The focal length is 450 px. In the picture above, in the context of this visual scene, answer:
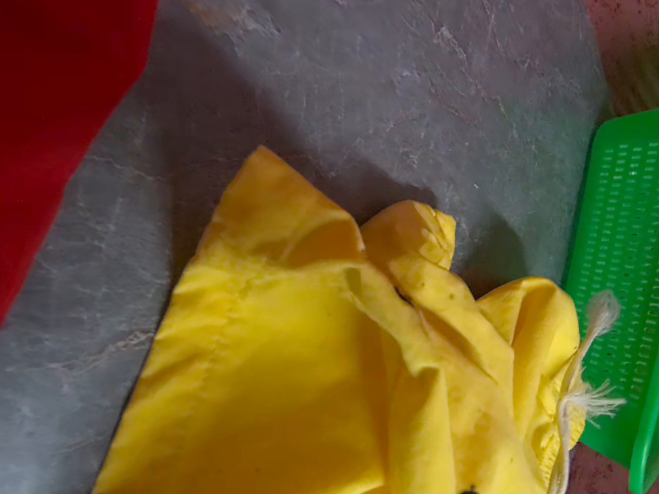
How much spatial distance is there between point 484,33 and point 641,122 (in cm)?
26.6

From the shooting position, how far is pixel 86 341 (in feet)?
0.429

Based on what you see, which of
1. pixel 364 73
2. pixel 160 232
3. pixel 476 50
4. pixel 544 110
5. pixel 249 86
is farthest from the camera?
pixel 544 110

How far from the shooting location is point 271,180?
15.4 cm

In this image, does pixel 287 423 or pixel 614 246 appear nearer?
pixel 287 423

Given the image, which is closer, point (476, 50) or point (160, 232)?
point (160, 232)

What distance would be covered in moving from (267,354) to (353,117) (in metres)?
0.112

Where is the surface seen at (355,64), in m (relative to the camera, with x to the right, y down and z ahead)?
(0.010, -0.077, 0.211)

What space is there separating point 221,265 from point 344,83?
10.2 cm

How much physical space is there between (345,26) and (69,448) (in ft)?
0.607

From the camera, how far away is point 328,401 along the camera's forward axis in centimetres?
15.8

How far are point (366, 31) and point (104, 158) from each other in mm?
136

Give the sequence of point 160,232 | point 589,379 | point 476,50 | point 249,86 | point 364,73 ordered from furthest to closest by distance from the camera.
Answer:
point 589,379 > point 476,50 > point 364,73 > point 249,86 > point 160,232

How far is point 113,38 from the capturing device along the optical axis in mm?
111

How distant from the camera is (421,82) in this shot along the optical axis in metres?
0.254

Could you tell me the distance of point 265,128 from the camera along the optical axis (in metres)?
0.175

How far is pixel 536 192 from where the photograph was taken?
1.369ft

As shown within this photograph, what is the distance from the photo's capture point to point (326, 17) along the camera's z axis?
193 millimetres

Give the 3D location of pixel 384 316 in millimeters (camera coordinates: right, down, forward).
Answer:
(16, 20, 140)

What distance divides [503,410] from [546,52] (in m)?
0.302

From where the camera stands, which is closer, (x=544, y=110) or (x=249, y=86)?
(x=249, y=86)

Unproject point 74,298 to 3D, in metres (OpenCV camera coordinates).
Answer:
(-0.076, 0.014, 0.127)

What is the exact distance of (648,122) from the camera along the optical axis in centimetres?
47.2
